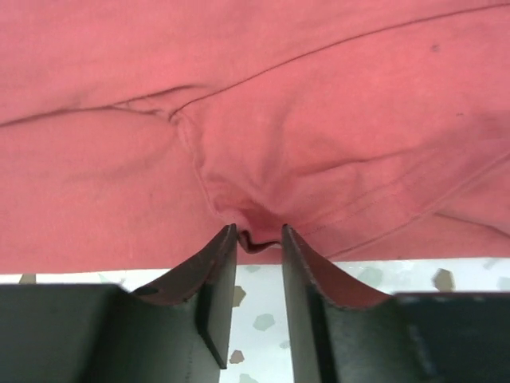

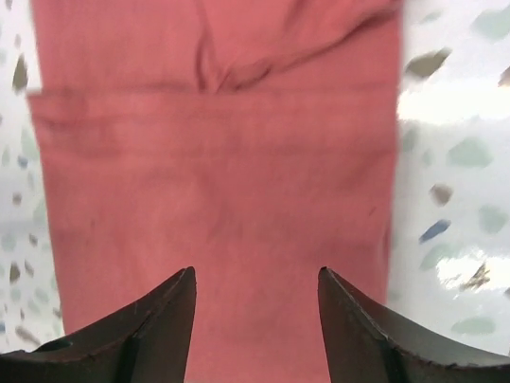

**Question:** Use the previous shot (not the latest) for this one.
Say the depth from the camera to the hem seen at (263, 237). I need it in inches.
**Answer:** 7.0

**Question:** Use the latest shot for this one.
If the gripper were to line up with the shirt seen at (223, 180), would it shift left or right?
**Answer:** left

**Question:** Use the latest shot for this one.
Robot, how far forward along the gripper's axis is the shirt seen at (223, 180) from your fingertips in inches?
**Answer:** 3.7

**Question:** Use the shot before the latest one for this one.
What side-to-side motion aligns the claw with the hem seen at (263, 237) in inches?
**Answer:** right: 0.1

